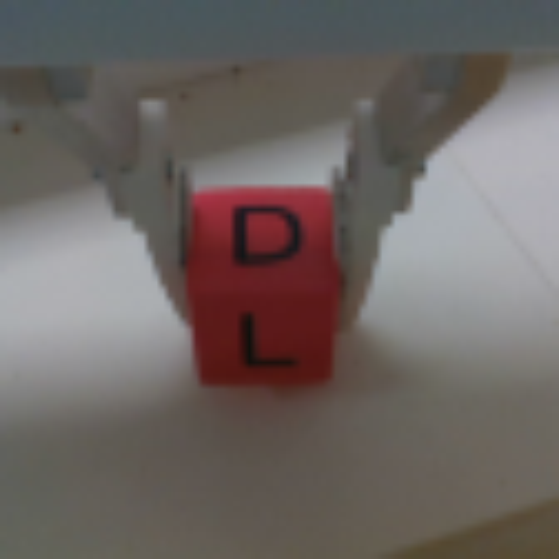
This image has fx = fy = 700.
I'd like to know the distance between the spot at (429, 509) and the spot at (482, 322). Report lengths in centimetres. roughly 5.8 centimeters
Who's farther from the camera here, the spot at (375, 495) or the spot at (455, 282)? the spot at (455, 282)
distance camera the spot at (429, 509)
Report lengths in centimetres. roughly 16.6 centimeters
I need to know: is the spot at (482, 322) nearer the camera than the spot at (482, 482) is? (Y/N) N
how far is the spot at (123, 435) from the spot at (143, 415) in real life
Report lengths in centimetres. roughly 0.7 centimeters
